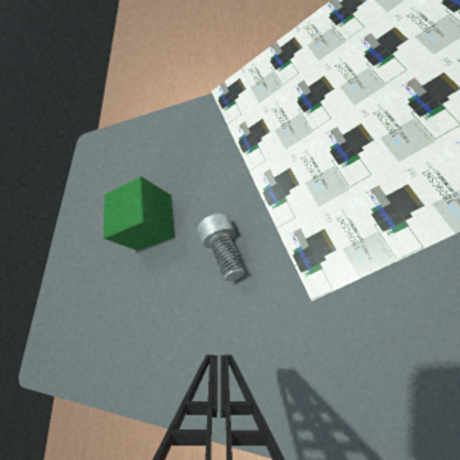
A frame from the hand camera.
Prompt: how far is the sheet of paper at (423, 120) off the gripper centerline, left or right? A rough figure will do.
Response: right 5 inches

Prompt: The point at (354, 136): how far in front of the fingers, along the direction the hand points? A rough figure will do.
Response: 4 inches

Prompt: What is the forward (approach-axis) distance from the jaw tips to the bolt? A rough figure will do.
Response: 4 inches

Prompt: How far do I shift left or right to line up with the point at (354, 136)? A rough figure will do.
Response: right 4 inches

